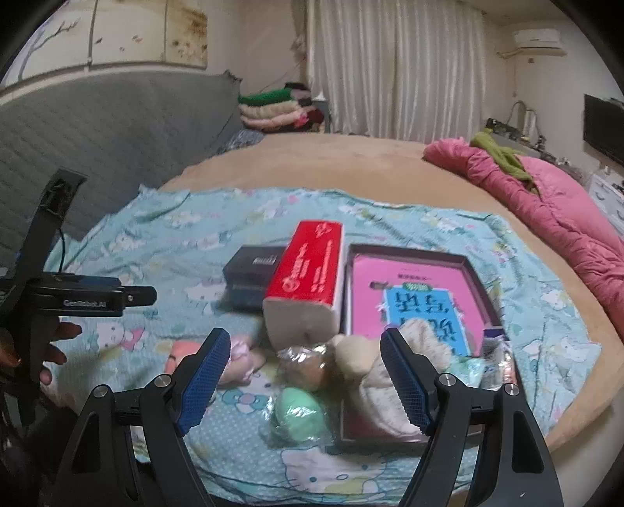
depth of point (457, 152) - 84.9 cm
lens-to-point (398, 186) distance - 72.0 cm
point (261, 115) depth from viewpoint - 162.8 cm
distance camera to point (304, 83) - 215.5 cm
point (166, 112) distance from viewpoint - 81.0 cm
